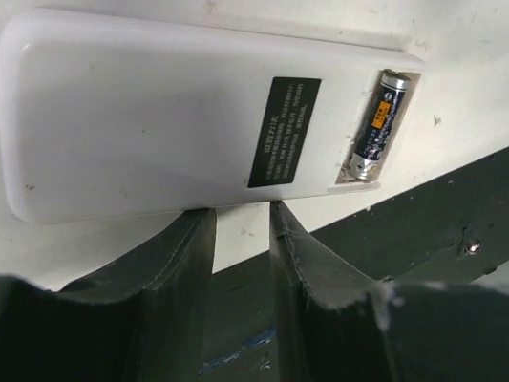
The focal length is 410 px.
Decreasing the gripper's distance from the black label requires a lateral move to the right.
Carrying the dark battery to the black label means a horizontal move to the left in the frame.
